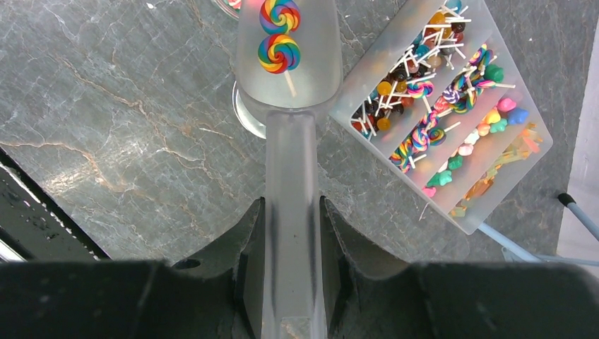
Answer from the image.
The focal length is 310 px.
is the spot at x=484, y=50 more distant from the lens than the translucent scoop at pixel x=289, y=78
yes
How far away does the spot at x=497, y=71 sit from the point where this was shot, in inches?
13.4 in
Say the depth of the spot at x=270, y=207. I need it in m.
0.136 m
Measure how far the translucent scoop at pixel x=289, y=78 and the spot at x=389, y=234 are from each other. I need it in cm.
37.5 cm
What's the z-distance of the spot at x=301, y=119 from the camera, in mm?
139 mm
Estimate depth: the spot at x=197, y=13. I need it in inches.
10.1 in
